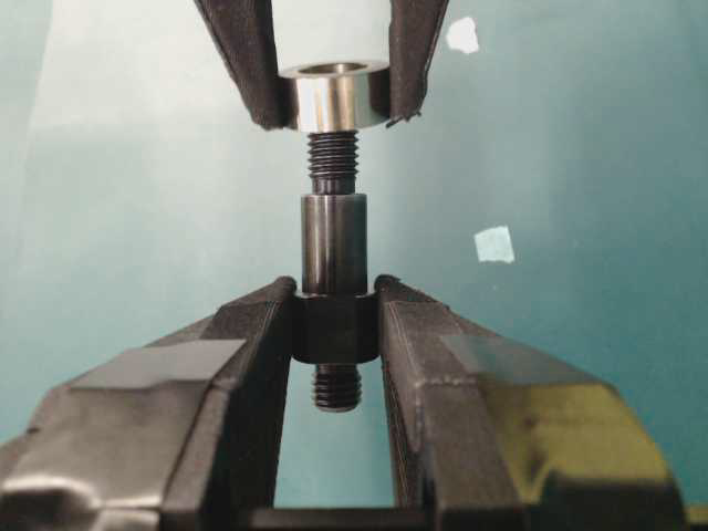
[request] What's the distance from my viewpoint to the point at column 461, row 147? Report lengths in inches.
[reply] 10.1 in
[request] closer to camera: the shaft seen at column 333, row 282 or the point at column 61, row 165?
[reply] The shaft seen at column 333, row 282
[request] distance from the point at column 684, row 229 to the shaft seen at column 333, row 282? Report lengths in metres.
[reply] 0.137 m
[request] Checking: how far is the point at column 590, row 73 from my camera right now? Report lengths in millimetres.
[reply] 260 mm
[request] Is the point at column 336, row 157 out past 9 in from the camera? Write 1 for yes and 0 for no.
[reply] 0
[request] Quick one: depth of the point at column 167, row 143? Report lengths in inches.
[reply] 11.0 in
